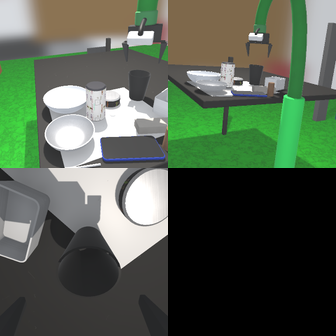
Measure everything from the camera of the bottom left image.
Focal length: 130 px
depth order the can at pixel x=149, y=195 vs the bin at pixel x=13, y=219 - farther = bin
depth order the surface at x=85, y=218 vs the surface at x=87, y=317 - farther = surface at x=87, y=317
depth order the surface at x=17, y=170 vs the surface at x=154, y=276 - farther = surface at x=154, y=276
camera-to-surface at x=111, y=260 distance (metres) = 0.203
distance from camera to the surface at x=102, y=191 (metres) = 0.226
